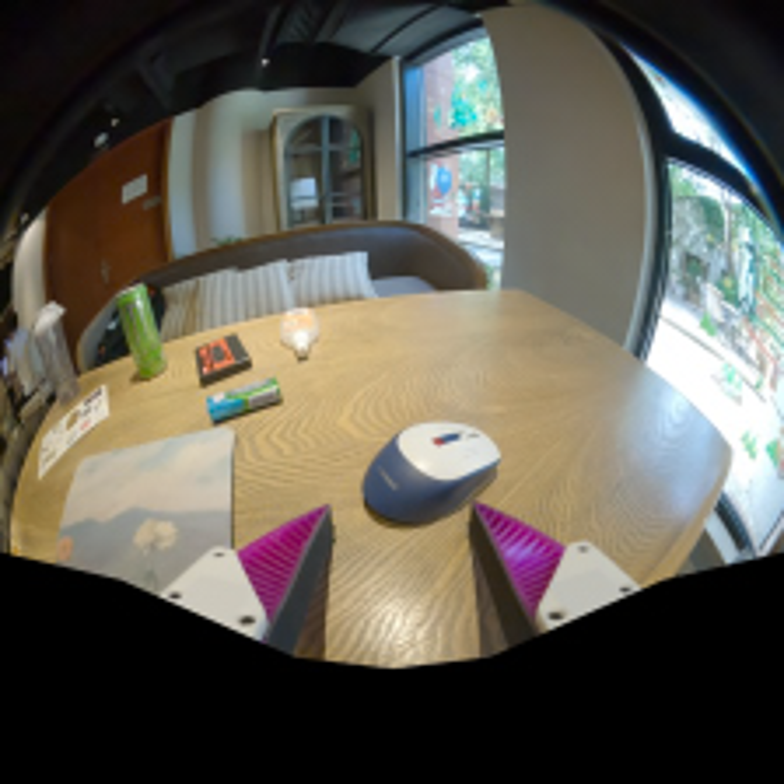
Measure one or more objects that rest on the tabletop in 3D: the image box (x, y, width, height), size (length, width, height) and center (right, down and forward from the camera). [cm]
1. white and blue computer mouse: [364, 424, 136, 98], [9.8, 6.0, 3.9], [2.9, 5.9, 21.4] cm

